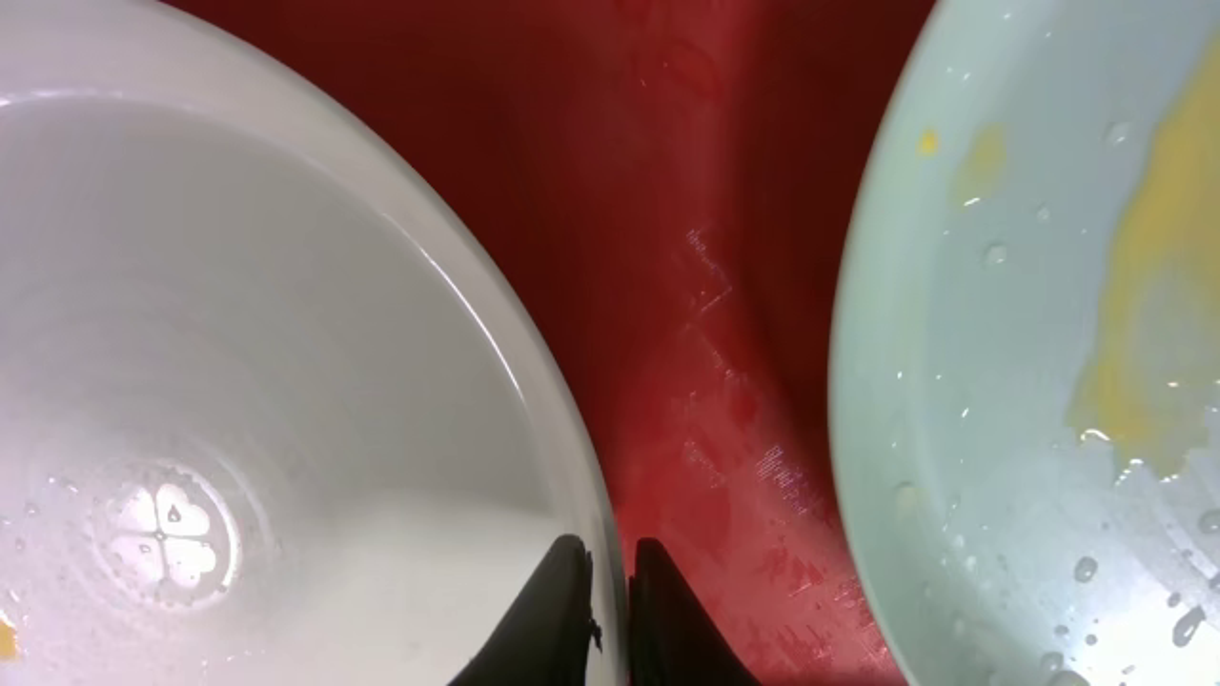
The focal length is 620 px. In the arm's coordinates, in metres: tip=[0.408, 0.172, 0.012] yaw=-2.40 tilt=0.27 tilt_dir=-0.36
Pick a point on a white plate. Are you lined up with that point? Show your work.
White plate: pixel (298, 465)
Where the gripper would land: (614, 519)
Error right in the image ≈ -0.058 m
Error up in the image ≈ 0.007 m
Image right, in the arm's axes = (cos(yaw), sin(yaw)) = (cos(-2.40), sin(-2.40)) = (-0.737, -0.675)
Image up, in the arm's axes = (-sin(yaw), cos(yaw)) = (0.675, -0.737)
Move = error right × image right + error up × image up = -0.058 × (-0.737, -0.675) + 0.007 × (0.675, -0.737) = (0.047, 0.034) m
Target = tip + move = (0.408, 0.172) + (0.047, 0.034) = (0.455, 0.206) m
Length of the move = √(0.047² + 0.034²) = 0.058 m
Lined up (within 0.02 m)? 0.058 ≥ 0.02, so no
